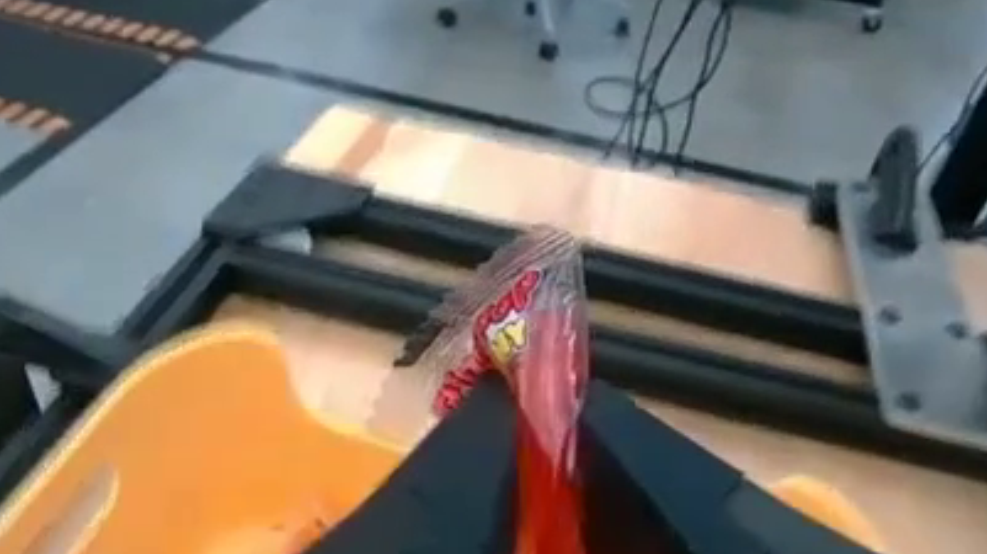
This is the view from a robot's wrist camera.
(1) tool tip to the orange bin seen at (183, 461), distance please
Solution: approx. 155 mm
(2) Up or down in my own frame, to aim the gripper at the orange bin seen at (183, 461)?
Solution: down
